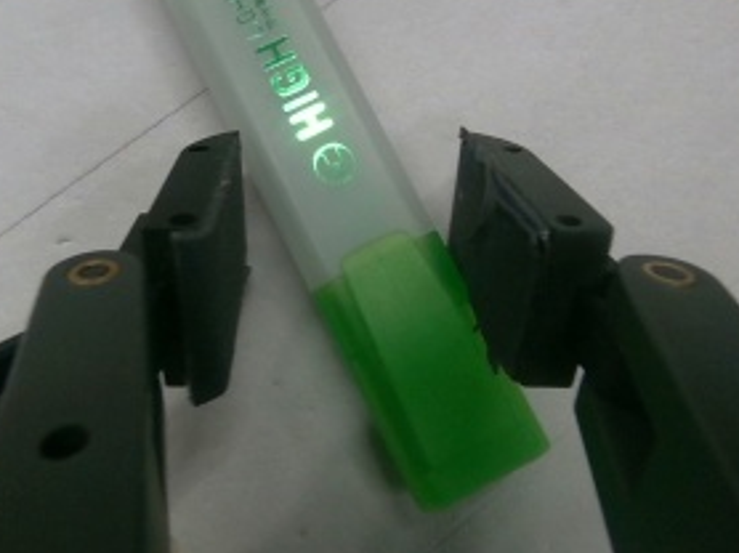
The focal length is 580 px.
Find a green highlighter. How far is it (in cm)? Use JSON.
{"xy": [453, 416], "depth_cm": 8.7}
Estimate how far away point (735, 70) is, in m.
0.113
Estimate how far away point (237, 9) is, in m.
0.103
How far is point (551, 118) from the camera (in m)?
0.110
